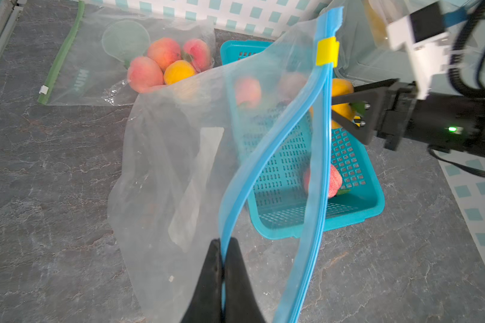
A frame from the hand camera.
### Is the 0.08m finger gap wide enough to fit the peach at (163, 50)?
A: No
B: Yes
B

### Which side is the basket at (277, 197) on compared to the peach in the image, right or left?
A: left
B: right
B

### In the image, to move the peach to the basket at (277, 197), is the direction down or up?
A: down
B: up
A

